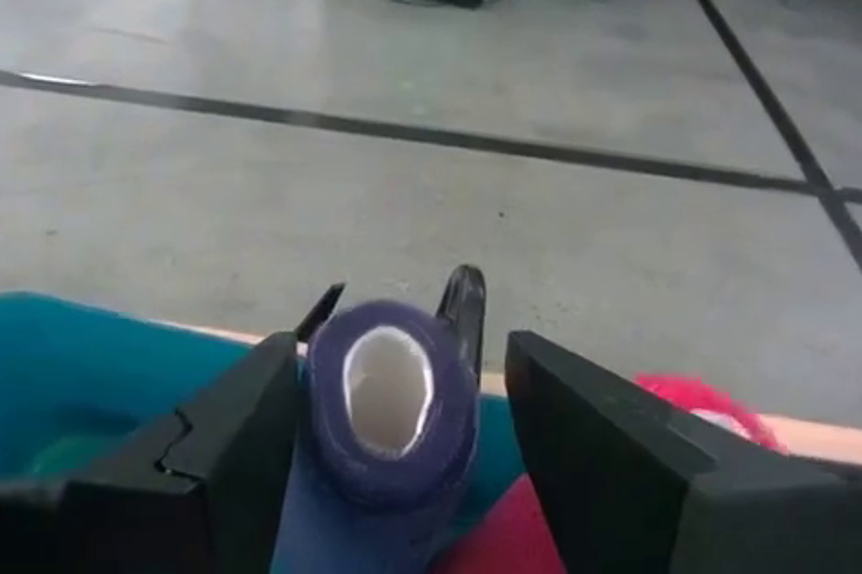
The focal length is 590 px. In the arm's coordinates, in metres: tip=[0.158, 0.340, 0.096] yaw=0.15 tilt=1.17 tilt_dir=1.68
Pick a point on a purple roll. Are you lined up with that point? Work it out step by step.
Purple roll: pixel (385, 445)
Where the gripper would land, going straight down: (410, 354)
Error right in the picture ≈ -0.005 m
Error up in the picture ≈ -0.018 m
Picture right, in the arm's axes = (cos(yaw), sin(yaw)) = (cos(0.15), sin(0.15)) = (0.989, 0.149)
Picture up, in the arm's axes = (-sin(yaw), cos(yaw)) = (-0.149, 0.989)
Move = error right · picture right + error up · picture up = -0.005 · (0.989, 0.149) + (-0.018) · (-0.149, 0.989) = (-0.002, -0.019) m
New position = tip + move = (0.158, 0.340) + (-0.002, -0.019) = (0.156, 0.321) m
Length of the move = √((-0.002)² + (-0.019)²) = 0.019 m
Lined up (within 0.02 m)? 0.019 < 0.02, so yes
